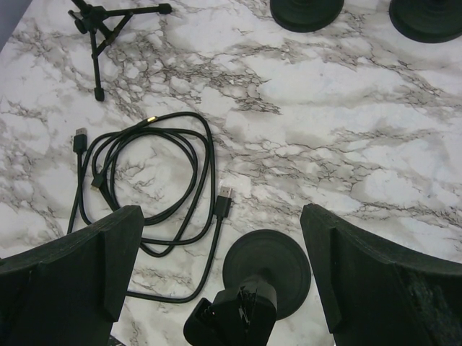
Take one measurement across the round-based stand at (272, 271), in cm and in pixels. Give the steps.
Physical span ≈ 10.6 cm
Edges: (232, 247), (308, 293)
Apparent span = √((308 - 232)² + (293 - 247)²) = 89 px
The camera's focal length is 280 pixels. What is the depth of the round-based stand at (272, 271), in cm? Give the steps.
Depth = focal length × physical span / apparent span = 280 × 10.6 / 89 = 33.3 cm
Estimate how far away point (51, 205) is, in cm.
44.3
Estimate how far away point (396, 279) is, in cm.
6.5
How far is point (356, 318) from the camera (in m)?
0.087
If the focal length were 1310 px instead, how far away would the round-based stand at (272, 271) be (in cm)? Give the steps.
Depth = focal length × physical span / apparent span = 1310 × 10.6 / 89 = 156.0 cm
